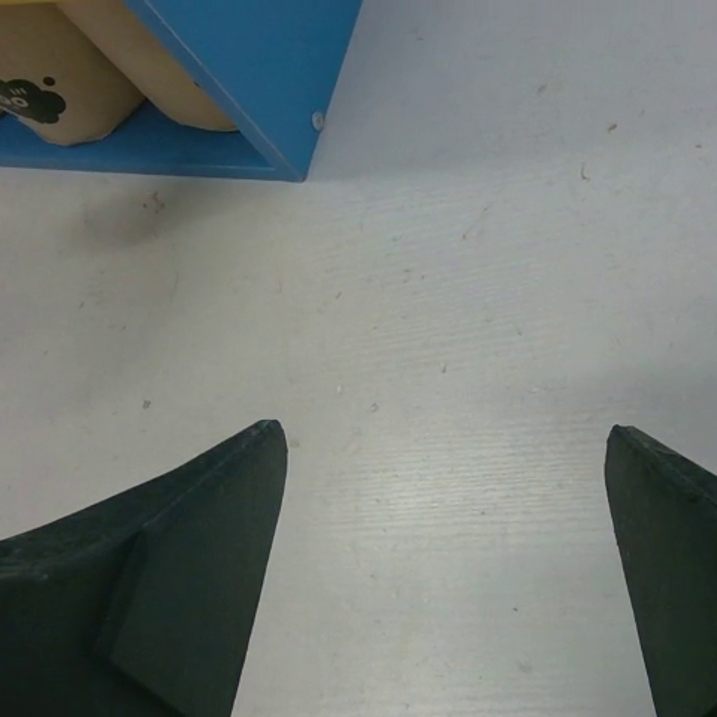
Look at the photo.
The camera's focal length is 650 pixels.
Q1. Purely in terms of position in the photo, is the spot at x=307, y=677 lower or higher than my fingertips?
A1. In the photo, the spot at x=307, y=677 appears lower than the fingertips.

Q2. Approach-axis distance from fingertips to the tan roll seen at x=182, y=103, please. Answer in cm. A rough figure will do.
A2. The tan roll seen at x=182, y=103 is 25 cm ahead.

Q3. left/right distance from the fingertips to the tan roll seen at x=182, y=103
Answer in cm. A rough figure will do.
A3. I'd say 15 cm left.

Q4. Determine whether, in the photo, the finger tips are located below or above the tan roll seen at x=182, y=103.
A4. In the photo, the finger tips are below the tan roll seen at x=182, y=103.

